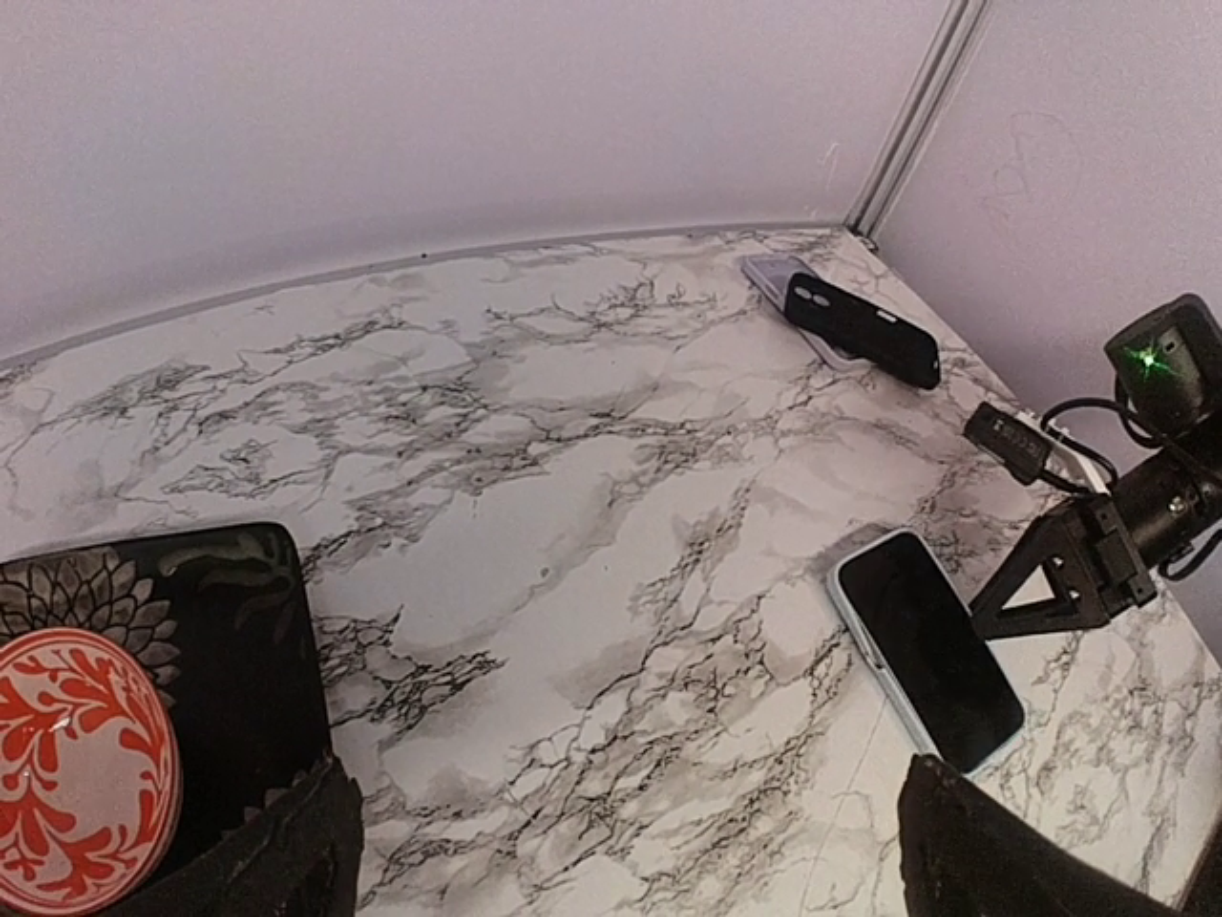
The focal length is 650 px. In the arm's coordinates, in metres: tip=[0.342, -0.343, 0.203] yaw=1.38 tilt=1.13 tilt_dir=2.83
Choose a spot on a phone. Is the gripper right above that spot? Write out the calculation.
Phone: pixel (905, 616)
Spot straight below the gripper: (520, 872)
Gap right in the image ≈ 0.214 m
Gap up in the image ≈ 0.138 m
Image right, in the arm's axes = (cos(yaw), sin(yaw)) = (cos(1.38), sin(1.38)) = (0.190, 0.982)
Image up, in the arm's axes = (-sin(yaw), cos(yaw)) = (-0.982, 0.190)
Move = gap right × image right + gap up × image up = 0.214 × (0.190, 0.982) + 0.138 × (-0.982, 0.190) = (-0.095, 0.236) m
New position = tip + move = (0.342, -0.343) + (-0.095, 0.236) = (0.247, -0.107) m
Length of the move = √((-0.095)² + 0.236²) = 0.254 m
Lined up (within 0.02 m)? 0.254 ≥ 0.02, so no
